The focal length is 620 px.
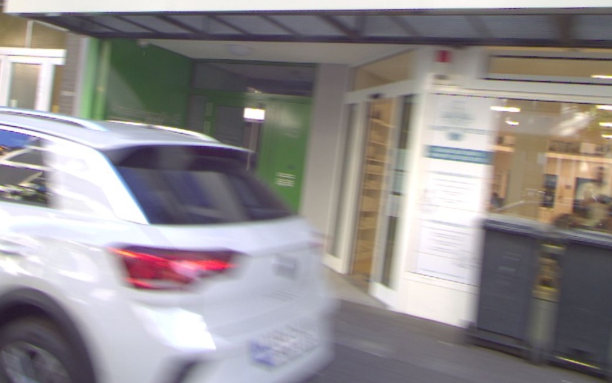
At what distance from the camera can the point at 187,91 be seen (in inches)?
375

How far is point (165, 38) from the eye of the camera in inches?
285

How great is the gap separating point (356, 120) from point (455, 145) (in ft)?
8.64

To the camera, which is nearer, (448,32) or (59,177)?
(59,177)

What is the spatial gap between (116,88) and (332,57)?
115 inches

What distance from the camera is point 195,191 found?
9.25ft

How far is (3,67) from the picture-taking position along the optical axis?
9.22 metres

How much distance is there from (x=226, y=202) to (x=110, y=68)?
5707 millimetres

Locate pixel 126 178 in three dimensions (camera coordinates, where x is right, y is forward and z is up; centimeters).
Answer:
(-80, 267, 5)

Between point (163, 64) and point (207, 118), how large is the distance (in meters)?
1.04

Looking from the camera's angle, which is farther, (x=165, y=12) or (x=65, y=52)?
(x=65, y=52)

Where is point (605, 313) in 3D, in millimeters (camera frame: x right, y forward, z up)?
(2252, 4960, -881)

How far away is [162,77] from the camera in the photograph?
29.3ft

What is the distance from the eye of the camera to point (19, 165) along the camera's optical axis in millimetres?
2824

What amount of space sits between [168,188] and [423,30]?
3964 millimetres

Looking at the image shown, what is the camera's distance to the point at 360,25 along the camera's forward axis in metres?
6.14

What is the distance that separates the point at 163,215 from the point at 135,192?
6.5 inches

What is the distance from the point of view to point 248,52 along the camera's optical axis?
26.2 feet

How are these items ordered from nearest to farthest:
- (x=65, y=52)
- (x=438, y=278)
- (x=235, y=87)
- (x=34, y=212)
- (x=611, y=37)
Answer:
(x=34, y=212), (x=611, y=37), (x=438, y=278), (x=65, y=52), (x=235, y=87)

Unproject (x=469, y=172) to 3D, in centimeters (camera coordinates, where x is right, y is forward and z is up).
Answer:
(153, 599, 18)

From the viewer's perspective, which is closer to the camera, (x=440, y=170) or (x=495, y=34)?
(x=495, y=34)

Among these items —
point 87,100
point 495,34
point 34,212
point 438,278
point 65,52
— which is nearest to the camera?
point 34,212

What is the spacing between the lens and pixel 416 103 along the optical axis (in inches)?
258
